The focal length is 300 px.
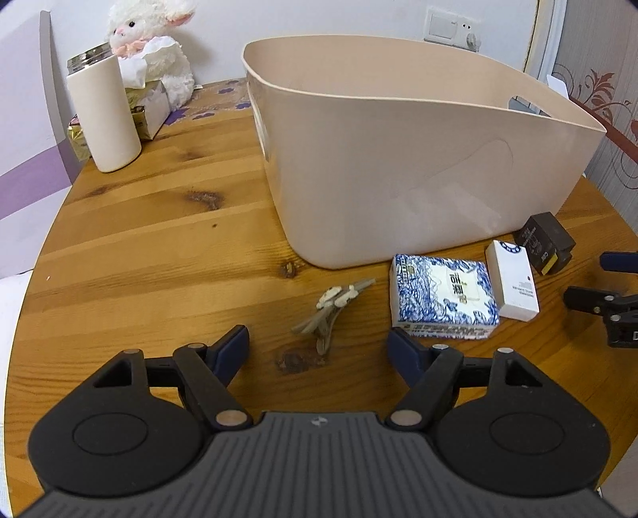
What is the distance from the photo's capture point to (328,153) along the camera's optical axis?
4.51 inches

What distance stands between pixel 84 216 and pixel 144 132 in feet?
0.48

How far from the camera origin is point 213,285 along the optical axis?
18.3 centimetres

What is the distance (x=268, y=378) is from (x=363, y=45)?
0.30 meters

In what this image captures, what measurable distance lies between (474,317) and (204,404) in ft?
0.46

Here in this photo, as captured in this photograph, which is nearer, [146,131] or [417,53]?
[417,53]

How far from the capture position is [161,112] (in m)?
0.34

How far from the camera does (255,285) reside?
7.25 inches

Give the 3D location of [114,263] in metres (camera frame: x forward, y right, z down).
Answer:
(0.192, -0.160, 0.003)

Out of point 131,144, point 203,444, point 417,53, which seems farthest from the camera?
point 131,144

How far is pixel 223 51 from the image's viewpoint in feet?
1.45

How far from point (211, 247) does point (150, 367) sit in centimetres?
12.9

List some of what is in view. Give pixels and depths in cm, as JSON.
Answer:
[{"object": "slim white carton", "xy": [514, 285], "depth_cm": 16.8}, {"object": "soft-looking blue-and-white patterned packet", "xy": [443, 301], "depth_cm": 15.2}, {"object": "smooth beige plastic bin", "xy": [399, 159], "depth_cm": 11.9}]

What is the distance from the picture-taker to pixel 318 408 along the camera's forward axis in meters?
0.14

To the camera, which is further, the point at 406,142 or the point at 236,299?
the point at 236,299

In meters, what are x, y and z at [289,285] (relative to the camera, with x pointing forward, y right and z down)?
(0.185, -0.019, 0.016)

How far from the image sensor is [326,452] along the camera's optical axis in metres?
0.05

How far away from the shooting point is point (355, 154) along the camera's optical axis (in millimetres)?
114
